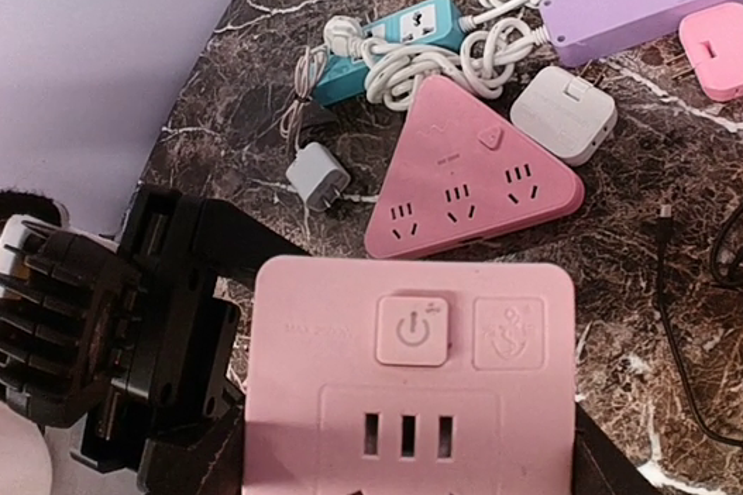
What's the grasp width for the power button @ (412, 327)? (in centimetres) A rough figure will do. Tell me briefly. I'd put it at 1 cm.
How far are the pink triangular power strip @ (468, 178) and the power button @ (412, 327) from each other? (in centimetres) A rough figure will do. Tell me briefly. It's about 23 cm.
